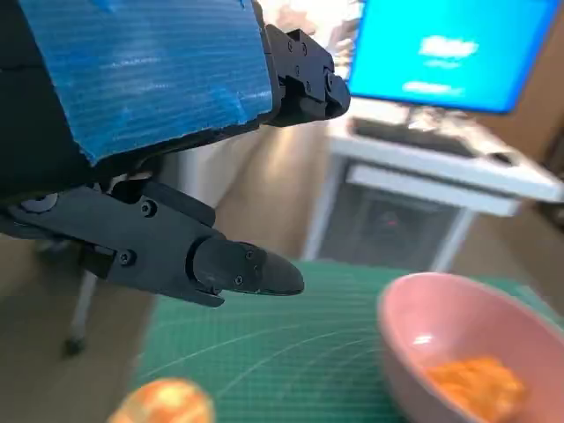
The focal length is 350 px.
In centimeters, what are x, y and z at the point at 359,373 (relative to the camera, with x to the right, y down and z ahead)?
(8.7, 17.8, 38.3)

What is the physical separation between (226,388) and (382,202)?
88.0 centimetres

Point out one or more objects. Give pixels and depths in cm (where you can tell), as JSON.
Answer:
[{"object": "bowl", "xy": [458, 327], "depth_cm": 39.6}, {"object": "bun", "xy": [163, 404]}]

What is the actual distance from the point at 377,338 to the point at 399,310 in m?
0.078

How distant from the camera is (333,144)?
903 millimetres

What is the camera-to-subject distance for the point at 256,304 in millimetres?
447

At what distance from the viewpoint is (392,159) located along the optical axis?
2.938ft

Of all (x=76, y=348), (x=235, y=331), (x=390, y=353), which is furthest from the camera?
(x=76, y=348)

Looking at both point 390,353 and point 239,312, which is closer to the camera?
point 390,353

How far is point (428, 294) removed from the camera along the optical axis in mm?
402

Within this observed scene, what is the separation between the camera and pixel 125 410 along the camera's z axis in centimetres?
25.4

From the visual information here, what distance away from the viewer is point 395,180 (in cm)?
94.5

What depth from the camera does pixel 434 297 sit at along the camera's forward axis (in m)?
0.403

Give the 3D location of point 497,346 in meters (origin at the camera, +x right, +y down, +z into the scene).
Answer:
(0.235, 0.144, 0.371)

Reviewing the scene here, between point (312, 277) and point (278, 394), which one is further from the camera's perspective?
point (312, 277)

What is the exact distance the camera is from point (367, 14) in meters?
0.807

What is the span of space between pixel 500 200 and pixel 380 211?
338 millimetres

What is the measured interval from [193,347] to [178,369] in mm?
30
